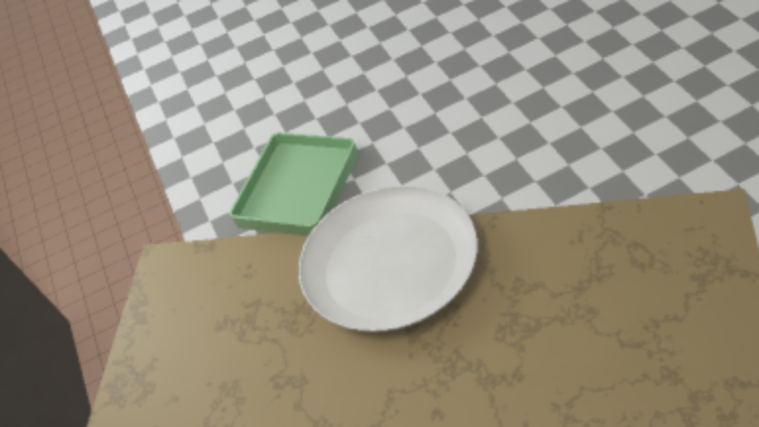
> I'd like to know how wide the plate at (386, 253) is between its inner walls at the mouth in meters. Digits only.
0.152
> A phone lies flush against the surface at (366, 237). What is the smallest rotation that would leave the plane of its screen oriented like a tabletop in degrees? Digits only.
0
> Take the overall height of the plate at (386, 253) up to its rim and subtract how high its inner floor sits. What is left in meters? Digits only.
0.014
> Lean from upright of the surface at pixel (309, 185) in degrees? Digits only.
90
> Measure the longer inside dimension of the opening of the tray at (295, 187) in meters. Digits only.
0.106
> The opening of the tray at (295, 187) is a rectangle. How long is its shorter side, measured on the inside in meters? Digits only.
0.086
